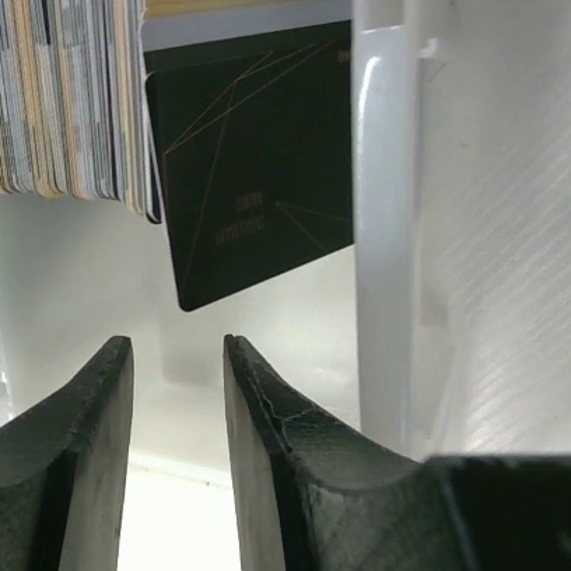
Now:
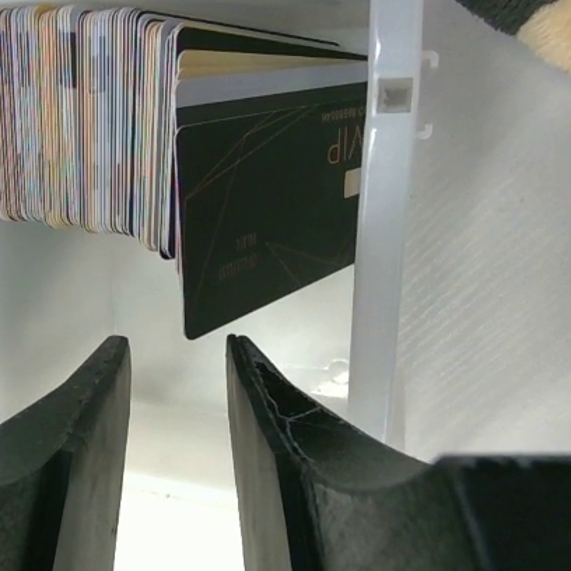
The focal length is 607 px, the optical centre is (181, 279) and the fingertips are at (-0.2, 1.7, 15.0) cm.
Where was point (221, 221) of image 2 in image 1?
[213, 179]
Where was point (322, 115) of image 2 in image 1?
[338, 54]
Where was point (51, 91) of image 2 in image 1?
[28, 51]
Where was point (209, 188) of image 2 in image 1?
[193, 141]
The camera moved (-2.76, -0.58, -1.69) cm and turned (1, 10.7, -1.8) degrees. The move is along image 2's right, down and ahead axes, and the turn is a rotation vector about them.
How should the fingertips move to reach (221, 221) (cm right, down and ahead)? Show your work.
Same point in image 1: (213, 179)
Lens distortion: small
Without the rotation = (213, 179) rotated by (-1, -10.7, 1.8) degrees = (102, 188)
Disparity in x = 102 − 221 = -119 px
Pixels from centre = 102 − 181 = -79 px
Depth = (focal length × move right − pixels from centre × move ahead) / disparity = (607 × (-2.76) − (-79) × (-1.69)) / (-119) = (-1675.32 − 133.51) / (-119) = -1808.83 / (-119) = 15.2 cm
Right of the camera = (x − centre x) × depth / focal length = (221 − 181) × 15.2 / 607 = 1.0 cm
Down from the camera = (y − centre y) × depth / focal length = (221 − 279) × 15.2 / 607 = -1.5 cm
From the fingertips = (right, down, depth) − fingertips = (1.0, -1.5, 15.2) − (-0.2, 1.7, 15.0) = (1.2, -3.2, 0.2) cm
Would closing now pinch that exact spot? no
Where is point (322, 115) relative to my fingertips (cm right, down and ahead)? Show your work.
Same point in image 1: (338, 54)
Lens distortion: small
Without the rotation = (338, 54) rotated by (-1, -10.7, 1.8) degrees = (227, 76)
Disparity in x = 227 − 322 = -95 px
Pixels from centre = 227 − 181 = 46 px
Depth = (focal length × move right − pixels from centre × move ahead) / disparity = (607 × (-2.76) − 46 × (-1.69)) / (-95) = (-1675.32 − (-77.74)) / (-95) = -1597.58 / (-95) = 16.8 cm
Right of the camera = (x − centre x) × depth / focal length = (322 − 181) × 16.8 / 607 = 3.9 cm
Down from the camera = (y − centre y) × depth / focal length = (115 − 279) × 16.8 / 607 = -4.5 cm
From the fingertips = (right, down, depth) − fingertips = (3.9, -4.5, 16.8) − (-0.2, 1.7, 15.0) = (4.1, -6.2, 1.8) cm
Would closing now pinch that exact spot? no
